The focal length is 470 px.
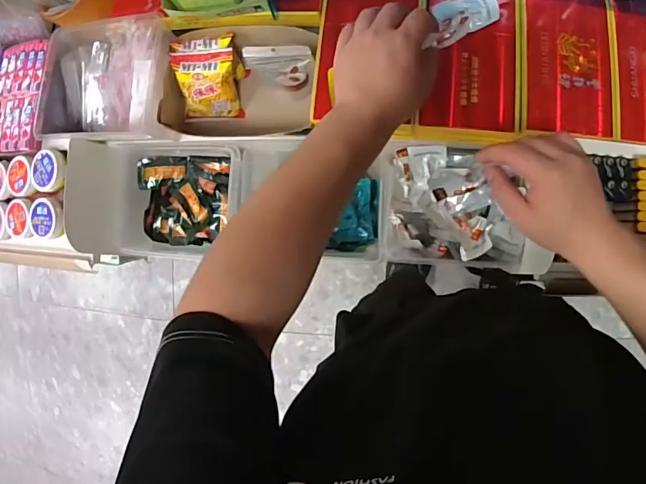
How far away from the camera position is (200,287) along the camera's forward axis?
0.33m

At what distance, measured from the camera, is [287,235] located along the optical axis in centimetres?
33.7

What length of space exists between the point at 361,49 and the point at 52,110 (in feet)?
1.57

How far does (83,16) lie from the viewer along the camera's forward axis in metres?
0.54

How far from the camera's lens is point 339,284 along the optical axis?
137.7 centimetres

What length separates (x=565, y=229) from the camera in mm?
343

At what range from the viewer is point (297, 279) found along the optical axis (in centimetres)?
35.9

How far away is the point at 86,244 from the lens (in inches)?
23.56

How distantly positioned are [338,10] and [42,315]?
1.64 metres

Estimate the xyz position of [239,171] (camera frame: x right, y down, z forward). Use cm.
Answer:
(-11.5, -9.5, 63.2)

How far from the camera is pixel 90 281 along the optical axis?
60.35 inches

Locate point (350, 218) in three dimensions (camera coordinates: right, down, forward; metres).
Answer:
(0.039, -0.034, 0.672)

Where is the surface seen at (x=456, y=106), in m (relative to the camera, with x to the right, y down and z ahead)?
(0.133, -0.139, 0.454)

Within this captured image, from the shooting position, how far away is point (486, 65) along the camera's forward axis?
1.479 ft
